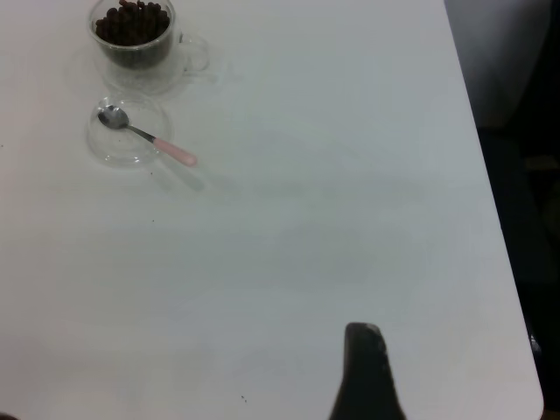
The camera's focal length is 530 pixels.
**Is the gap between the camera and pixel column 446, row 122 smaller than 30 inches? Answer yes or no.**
yes

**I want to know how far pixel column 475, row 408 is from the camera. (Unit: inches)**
17.3 inches from the camera.

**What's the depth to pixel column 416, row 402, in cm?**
44.1 centimetres.

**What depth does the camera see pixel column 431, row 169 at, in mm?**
It's about 550 millimetres away.

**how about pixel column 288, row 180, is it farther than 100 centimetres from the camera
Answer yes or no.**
no

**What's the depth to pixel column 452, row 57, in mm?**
Its depth is about 625 millimetres.

